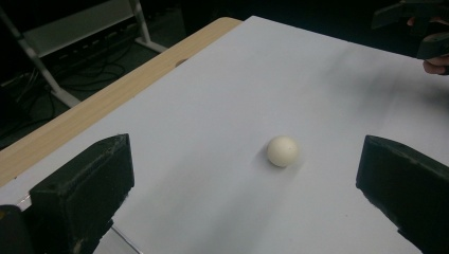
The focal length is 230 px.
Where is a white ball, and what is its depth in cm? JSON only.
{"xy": [283, 149], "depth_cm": 28.7}
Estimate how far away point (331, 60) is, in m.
0.473
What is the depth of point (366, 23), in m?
0.534
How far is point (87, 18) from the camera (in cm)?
148.2
